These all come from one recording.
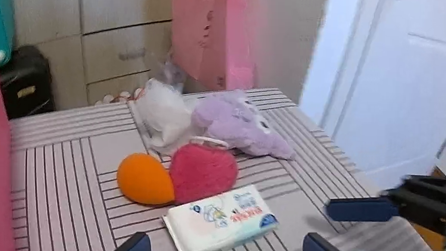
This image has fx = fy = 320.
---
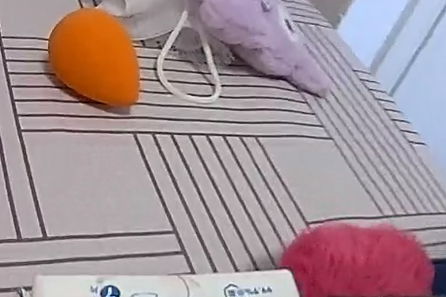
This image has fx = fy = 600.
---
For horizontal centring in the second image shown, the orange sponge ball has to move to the right.
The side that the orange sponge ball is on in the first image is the left.
